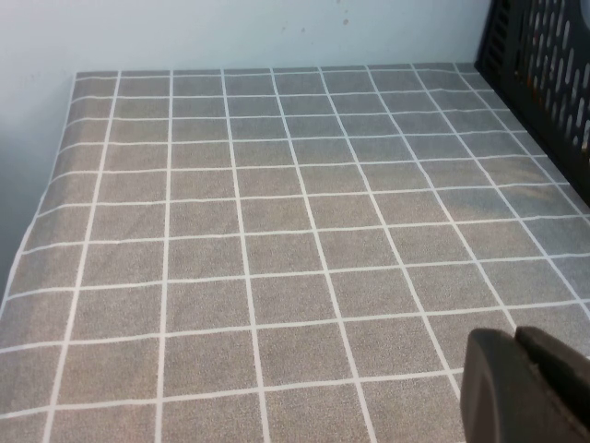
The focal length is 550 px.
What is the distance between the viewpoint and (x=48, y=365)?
28.9cm

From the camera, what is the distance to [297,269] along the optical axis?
0.354 m

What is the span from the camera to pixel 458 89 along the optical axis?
0.568 metres

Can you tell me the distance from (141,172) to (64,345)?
0.167m

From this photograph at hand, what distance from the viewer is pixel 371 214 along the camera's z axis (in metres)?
0.402

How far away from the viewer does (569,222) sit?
0.406 meters

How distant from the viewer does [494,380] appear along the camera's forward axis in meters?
0.091

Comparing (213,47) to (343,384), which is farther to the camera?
(213,47)

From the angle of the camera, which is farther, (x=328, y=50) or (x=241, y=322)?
(x=328, y=50)

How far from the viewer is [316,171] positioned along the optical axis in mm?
442

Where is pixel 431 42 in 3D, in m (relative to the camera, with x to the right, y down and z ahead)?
(0.150, -0.199, 0.601)

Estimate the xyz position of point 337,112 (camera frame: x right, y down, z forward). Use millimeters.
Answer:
(43, -109, 519)

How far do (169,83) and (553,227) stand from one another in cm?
36.9

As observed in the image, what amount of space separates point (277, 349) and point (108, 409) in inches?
3.53

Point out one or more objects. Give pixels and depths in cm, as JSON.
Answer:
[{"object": "book stand", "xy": [544, 74], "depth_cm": 48.5}]

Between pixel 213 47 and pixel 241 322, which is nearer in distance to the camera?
pixel 241 322

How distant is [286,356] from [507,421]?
0.751ft

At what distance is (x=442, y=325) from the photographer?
32.4 cm
